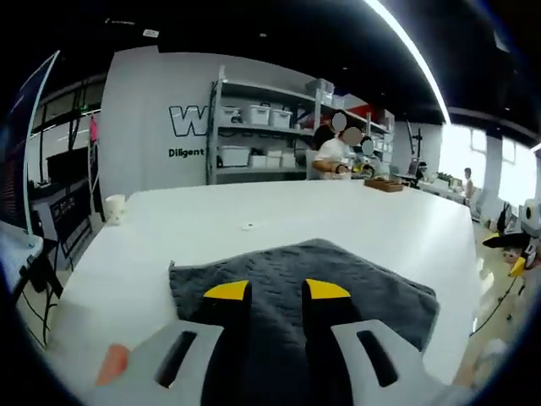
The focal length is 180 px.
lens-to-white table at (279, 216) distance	59.3 cm
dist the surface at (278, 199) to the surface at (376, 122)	502.4 cm
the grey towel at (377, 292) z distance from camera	23.4 cm
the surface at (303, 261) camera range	32.0 cm
